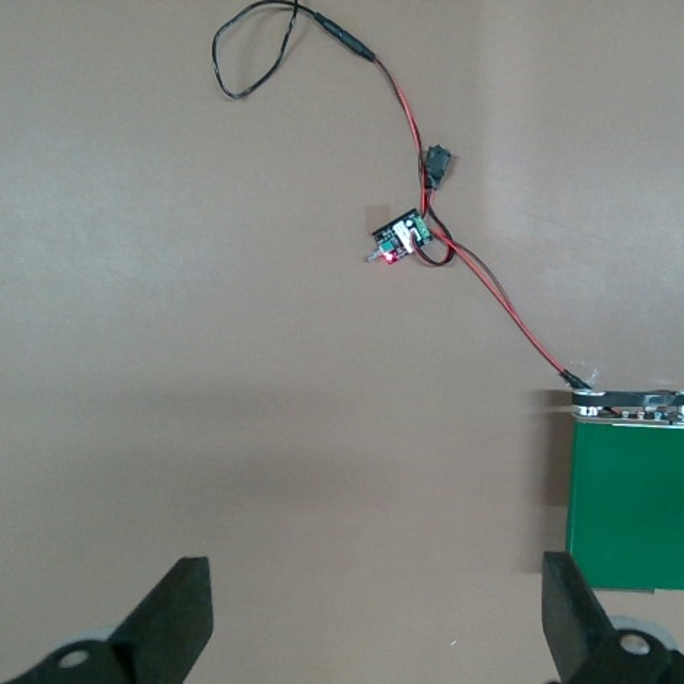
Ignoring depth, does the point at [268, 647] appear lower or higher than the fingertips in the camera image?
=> In the camera image, the point at [268, 647] appears lower than the fingertips.
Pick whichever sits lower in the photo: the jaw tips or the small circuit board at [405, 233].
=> The jaw tips are lower in the photo.
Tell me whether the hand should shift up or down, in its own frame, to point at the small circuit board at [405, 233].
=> The gripper should go up.
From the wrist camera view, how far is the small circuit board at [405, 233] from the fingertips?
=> 417 millimeters in a straight line.
